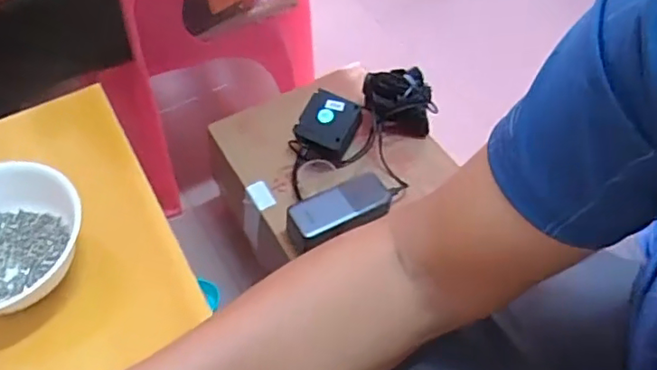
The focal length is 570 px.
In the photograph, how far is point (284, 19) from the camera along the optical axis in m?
0.885

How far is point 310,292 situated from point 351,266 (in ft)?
0.094

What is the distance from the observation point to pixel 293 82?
969 mm

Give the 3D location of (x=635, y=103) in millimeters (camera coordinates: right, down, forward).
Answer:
(123, -33, 235)

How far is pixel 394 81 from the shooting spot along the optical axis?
2.727 ft

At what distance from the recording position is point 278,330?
326 mm

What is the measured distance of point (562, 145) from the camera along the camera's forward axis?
265 millimetres

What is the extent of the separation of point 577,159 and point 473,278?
0.094 metres

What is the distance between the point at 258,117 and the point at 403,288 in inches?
23.13

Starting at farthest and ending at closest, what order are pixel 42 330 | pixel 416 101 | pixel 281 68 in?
pixel 281 68, pixel 416 101, pixel 42 330

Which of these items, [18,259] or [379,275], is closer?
[379,275]

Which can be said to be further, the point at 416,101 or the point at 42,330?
the point at 416,101

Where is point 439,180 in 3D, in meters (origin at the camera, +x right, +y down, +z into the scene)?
(0.152, -0.007, 0.800)

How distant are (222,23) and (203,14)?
1.87 inches

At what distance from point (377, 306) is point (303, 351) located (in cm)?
5.0

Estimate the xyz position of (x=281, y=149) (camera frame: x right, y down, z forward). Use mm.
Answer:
(-71, -53, 853)

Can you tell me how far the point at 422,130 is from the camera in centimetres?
84.9

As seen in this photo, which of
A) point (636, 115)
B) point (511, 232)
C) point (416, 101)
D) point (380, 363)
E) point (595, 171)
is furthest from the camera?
point (416, 101)

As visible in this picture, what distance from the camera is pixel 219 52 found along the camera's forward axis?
86.9 centimetres

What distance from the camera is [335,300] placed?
33.7 cm

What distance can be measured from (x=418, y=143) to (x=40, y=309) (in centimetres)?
56.6

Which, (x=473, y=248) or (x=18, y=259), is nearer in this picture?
(x=473, y=248)

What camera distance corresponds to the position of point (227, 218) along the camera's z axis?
3.300 feet
